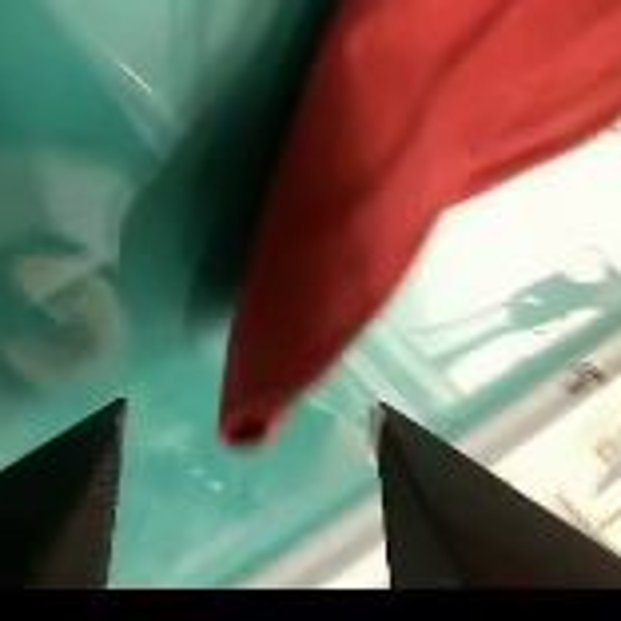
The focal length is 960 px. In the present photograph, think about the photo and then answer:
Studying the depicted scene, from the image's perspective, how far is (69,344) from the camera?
0.176m

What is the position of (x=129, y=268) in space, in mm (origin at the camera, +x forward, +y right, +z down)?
(172, -33, -8)

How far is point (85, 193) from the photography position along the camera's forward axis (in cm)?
15.2

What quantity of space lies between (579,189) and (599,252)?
0.155 feet

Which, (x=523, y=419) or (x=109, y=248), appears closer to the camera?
(x=109, y=248)

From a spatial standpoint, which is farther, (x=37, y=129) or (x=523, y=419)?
(x=523, y=419)

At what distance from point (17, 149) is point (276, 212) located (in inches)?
2.24

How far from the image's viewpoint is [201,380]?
0.699 ft

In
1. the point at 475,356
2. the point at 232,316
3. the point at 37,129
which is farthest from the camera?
the point at 475,356

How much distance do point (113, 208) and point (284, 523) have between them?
16.6 centimetres

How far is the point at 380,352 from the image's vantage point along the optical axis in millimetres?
259

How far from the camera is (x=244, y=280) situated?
7.72 inches

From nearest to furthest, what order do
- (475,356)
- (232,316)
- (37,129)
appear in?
(37,129) < (232,316) < (475,356)

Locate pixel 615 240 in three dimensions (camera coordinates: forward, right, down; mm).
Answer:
(308, 96, -22)

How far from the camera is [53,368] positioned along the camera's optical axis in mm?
178

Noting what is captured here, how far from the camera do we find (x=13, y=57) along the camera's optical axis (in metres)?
0.127

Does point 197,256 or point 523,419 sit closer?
point 197,256

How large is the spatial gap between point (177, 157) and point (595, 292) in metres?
0.208

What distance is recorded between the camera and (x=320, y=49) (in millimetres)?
160

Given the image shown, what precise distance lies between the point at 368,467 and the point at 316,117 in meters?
0.166

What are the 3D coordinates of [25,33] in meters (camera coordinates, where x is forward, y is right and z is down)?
(0.125, -0.038, -0.037)

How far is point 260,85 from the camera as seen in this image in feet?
0.525
